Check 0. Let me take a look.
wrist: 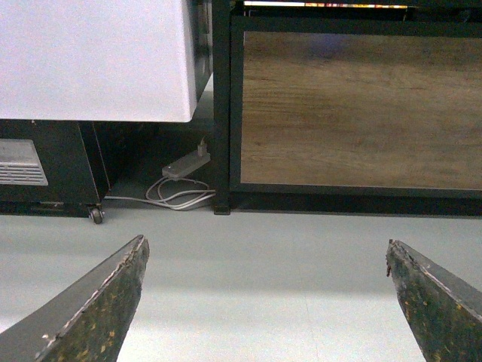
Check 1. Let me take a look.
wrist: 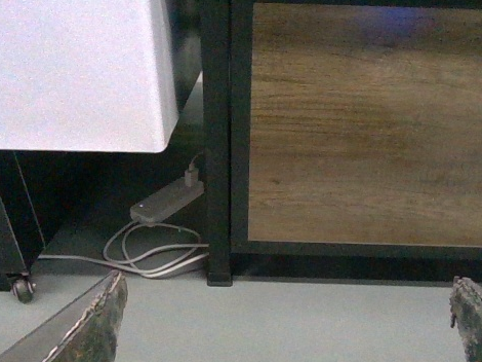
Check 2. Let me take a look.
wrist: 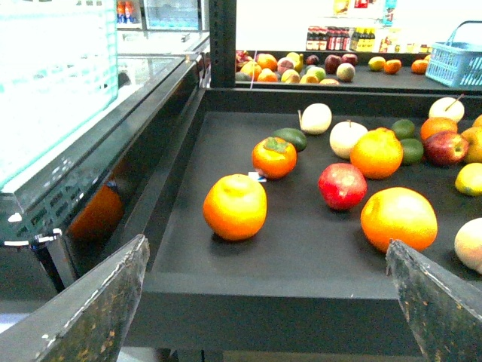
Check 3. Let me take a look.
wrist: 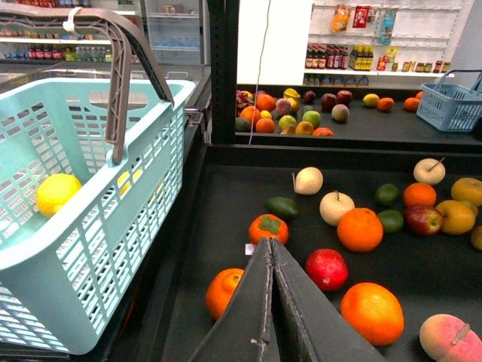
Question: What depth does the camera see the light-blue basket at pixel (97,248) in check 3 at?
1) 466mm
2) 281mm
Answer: 2

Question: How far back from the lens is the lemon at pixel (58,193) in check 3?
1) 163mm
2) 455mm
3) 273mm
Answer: 2

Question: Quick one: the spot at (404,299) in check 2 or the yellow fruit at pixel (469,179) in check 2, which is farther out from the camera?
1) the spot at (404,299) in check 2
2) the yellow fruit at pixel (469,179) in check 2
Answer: 2

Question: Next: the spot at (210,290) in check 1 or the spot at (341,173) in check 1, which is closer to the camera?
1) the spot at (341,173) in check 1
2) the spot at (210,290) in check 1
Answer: 1

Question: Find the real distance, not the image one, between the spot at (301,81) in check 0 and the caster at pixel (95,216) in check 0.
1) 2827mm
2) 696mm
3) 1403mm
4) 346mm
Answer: 2

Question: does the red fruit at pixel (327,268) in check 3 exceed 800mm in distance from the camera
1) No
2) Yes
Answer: 1

